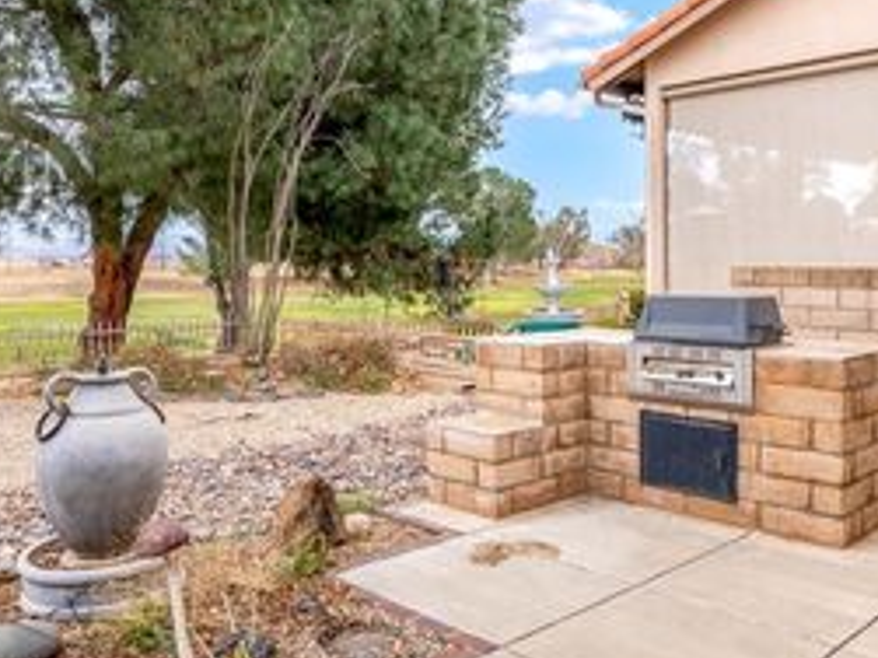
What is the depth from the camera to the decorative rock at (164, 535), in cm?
320.9
